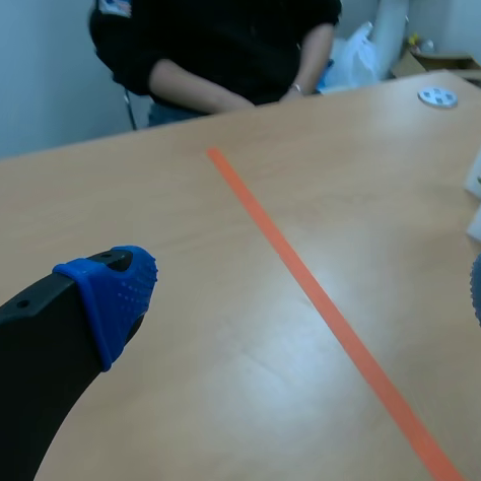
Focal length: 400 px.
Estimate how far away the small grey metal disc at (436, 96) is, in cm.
77.9
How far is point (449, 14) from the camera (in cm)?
203.7
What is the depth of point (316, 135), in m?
0.644
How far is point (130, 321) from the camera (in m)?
0.100
